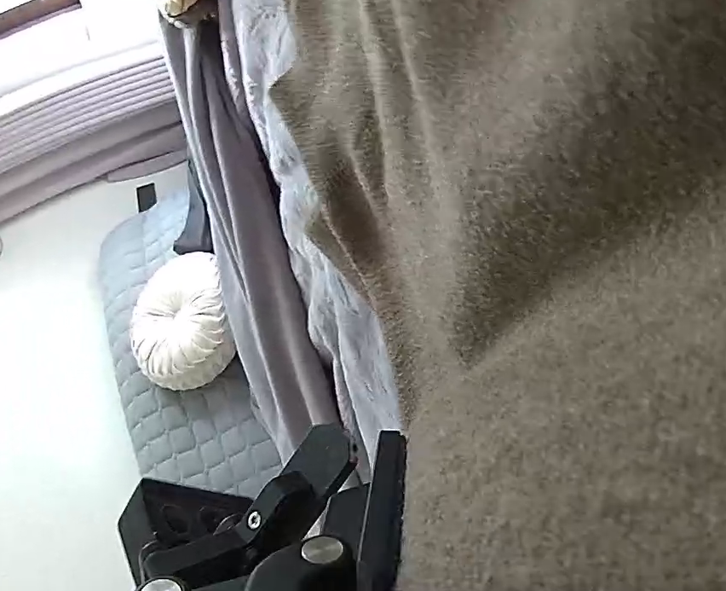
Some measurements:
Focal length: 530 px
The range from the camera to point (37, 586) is 120.9cm.
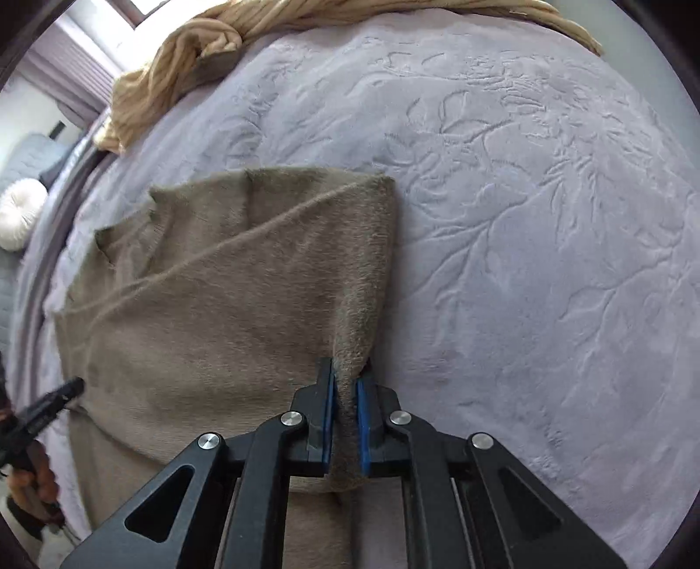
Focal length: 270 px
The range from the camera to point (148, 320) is 14.3cm.
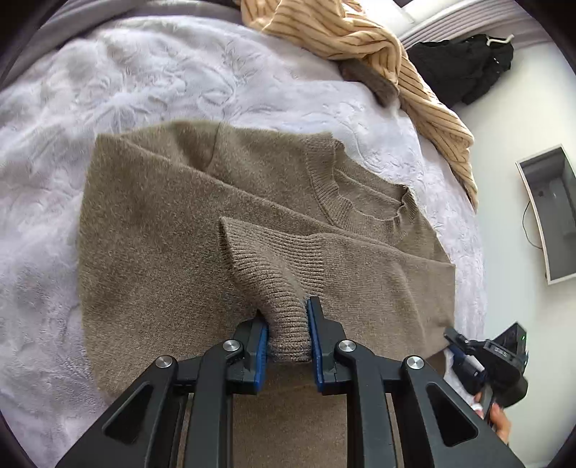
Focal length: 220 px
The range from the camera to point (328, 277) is 15.2cm.
